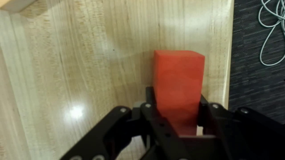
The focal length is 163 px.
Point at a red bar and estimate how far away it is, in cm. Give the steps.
Pixel: (179, 73)
Endpoints: (154, 91), (200, 93)
Size in pixels = √((200 − 154)² + (93 − 91)²) = 46 px
Physical size ≈ 3.9 cm
Distance from the camera = focal length × physical size / size in pixels = 163 × 3.9 / 46 = 13.8 cm
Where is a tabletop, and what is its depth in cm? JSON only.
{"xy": [100, 66], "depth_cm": 17.4}
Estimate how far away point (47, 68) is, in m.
0.169
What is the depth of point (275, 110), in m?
1.303
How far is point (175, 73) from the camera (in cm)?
13.3
